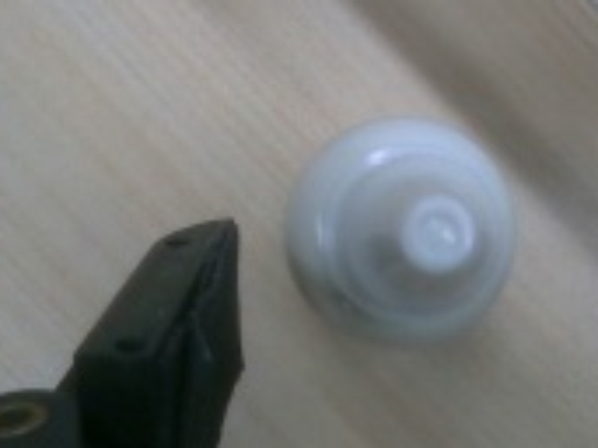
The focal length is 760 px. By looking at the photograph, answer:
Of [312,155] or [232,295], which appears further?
[312,155]

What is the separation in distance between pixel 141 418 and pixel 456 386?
0.297 feet

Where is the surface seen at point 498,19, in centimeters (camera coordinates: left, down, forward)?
(-3.9, -4.0, 14.7)

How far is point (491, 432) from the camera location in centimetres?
14.7

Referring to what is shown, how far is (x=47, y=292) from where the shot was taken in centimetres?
15.0

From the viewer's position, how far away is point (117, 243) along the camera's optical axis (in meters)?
0.15

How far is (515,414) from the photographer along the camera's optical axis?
0.482ft

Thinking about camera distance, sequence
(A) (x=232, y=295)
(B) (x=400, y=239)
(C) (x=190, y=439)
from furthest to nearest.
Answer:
(B) (x=400, y=239) > (A) (x=232, y=295) > (C) (x=190, y=439)

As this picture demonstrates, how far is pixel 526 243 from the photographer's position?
14.7 cm

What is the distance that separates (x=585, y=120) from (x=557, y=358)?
4.7cm

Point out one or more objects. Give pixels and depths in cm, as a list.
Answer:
- small white knob [403, 229]: 13.6 cm

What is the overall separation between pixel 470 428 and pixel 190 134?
7.9 centimetres

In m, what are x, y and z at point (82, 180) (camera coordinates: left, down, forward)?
(0.041, -0.008, 0.150)

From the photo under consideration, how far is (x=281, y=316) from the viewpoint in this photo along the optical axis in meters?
0.15

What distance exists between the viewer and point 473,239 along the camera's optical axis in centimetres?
13.9

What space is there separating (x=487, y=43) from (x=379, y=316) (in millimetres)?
57

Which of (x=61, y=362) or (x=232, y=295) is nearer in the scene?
(x=232, y=295)

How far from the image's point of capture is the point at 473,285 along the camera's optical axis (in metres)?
0.14
